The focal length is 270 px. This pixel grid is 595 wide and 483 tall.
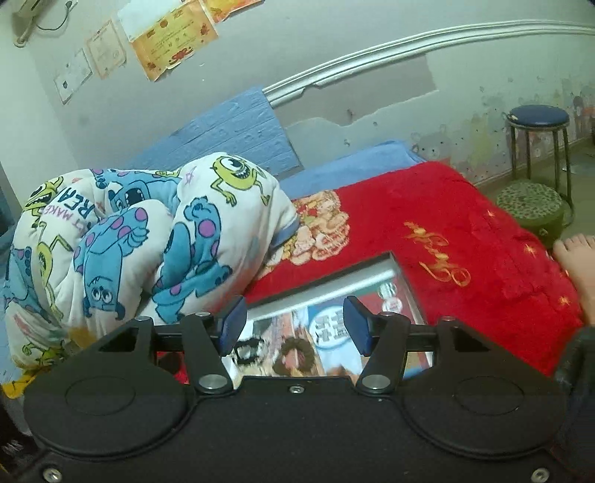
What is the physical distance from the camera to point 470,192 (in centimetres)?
52.9

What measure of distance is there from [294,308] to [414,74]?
108.4cm

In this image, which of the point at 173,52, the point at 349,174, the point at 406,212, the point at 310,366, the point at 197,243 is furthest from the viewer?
the point at 173,52

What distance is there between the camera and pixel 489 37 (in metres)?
0.816

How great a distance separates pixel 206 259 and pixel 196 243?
1.51 inches

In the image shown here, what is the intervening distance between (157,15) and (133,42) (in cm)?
16.5

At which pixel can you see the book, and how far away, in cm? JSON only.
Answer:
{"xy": [331, 331], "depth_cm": 39.4}

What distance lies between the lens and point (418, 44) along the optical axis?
2.944 feet

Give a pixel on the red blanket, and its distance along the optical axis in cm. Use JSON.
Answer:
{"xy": [460, 208], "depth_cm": 49.1}

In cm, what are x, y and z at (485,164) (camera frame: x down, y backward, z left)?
(-35.3, -114.5, -96.5)

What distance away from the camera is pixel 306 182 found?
3.072ft

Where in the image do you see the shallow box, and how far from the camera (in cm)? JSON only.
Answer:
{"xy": [323, 291], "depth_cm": 45.6}

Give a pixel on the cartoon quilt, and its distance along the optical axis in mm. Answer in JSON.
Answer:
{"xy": [156, 230], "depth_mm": 556}

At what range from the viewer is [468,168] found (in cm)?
116.4

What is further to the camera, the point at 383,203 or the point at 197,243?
the point at 383,203

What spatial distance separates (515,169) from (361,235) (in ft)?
3.028

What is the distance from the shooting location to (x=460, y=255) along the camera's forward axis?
39.3 centimetres

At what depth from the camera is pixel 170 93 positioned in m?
1.033

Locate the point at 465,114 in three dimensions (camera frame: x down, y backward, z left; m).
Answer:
(-0.555, -1.036, -0.791)

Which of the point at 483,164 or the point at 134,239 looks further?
the point at 483,164

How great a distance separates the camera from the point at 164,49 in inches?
36.32
